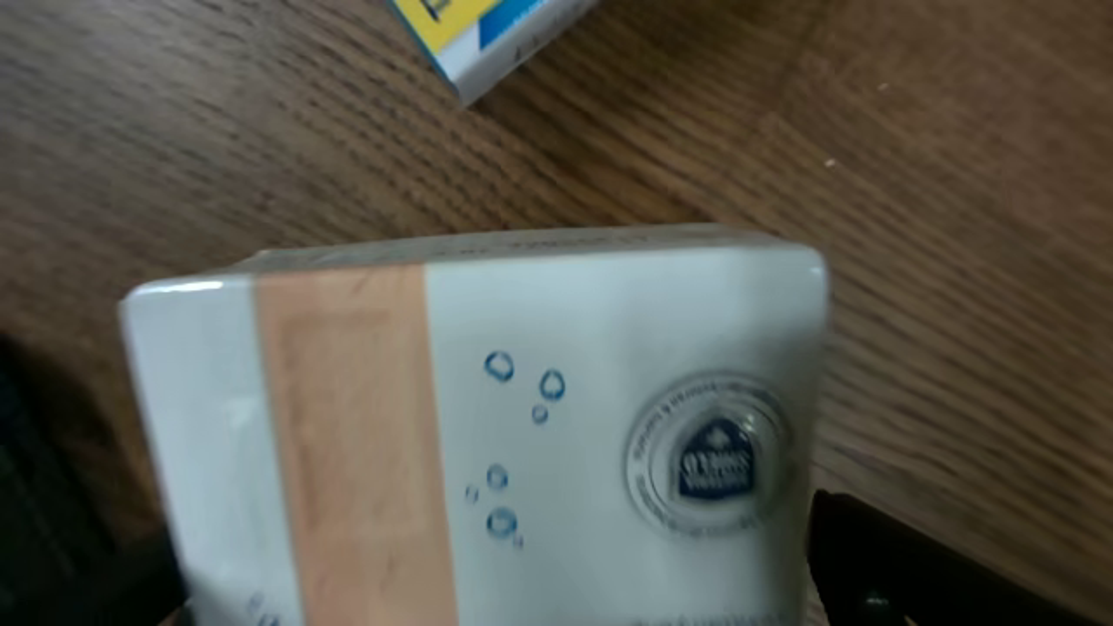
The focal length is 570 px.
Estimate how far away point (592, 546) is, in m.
0.070
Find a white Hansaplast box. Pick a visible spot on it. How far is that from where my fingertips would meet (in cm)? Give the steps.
Where the fingertips would meet: at (550, 518), depth ≈ 9.5 cm
White Hansaplast box: at (480, 419), depth ≈ 6.6 cm
Forward = object depth - fingertip depth = 6.6 - 9.5 = -2.9 cm
Right of the fingertips ≈ -0.8 cm
Down from the fingertips ≈ -2.2 cm
Straight-line distance = √(forward² + right² + down²) = √((-2.9)² + (-0.8)² + (-2.2)²) = 3.7 cm
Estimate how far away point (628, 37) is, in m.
0.092
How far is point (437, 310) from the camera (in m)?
0.063
